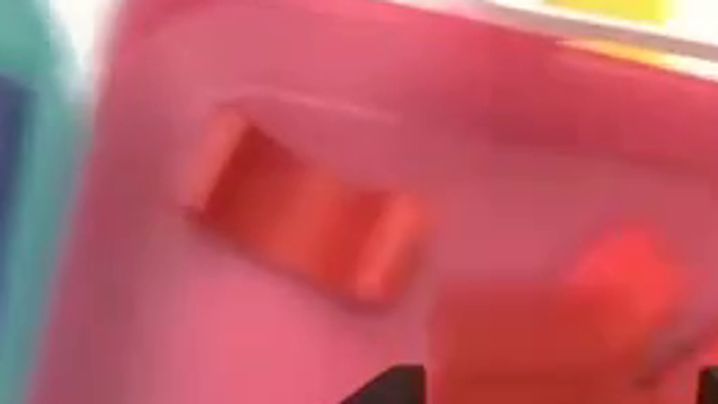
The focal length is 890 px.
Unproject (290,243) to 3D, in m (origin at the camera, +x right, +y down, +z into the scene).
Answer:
(-0.018, 0.011, 0.245)

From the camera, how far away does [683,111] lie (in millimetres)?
227

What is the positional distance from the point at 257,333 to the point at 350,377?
29 millimetres

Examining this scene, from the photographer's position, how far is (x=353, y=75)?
0.813ft

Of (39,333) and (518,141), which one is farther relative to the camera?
(518,141)

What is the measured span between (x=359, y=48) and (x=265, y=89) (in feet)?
0.14

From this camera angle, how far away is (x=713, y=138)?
0.791ft

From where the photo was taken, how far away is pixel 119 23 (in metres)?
0.20

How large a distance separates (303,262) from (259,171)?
0.089 ft

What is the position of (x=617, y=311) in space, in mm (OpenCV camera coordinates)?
(73, 31, 245)

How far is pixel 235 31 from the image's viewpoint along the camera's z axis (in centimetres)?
22.7

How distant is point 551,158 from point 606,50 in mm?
61

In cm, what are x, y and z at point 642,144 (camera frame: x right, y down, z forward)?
(8.2, -1.7, 25.3)

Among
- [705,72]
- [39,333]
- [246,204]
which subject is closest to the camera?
[39,333]

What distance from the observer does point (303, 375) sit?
9.95 inches

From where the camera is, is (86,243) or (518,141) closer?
(86,243)

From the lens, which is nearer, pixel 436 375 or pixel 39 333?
pixel 39 333

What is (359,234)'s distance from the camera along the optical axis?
0.24 meters

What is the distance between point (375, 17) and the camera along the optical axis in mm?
210

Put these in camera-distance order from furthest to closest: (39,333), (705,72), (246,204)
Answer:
(246,204) → (705,72) → (39,333)

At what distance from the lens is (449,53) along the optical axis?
8.76 inches

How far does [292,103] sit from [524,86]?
70mm
